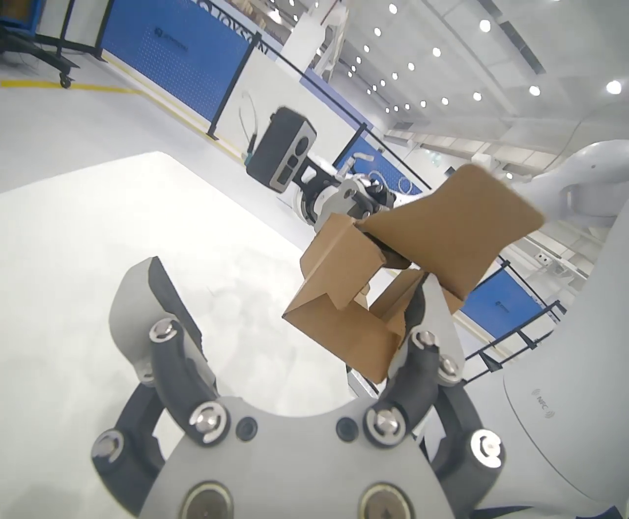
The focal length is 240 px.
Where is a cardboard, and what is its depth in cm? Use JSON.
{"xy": [453, 231], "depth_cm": 10.4}
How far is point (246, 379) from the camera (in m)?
0.32
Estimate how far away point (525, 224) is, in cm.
8.5
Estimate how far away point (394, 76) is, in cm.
552.5
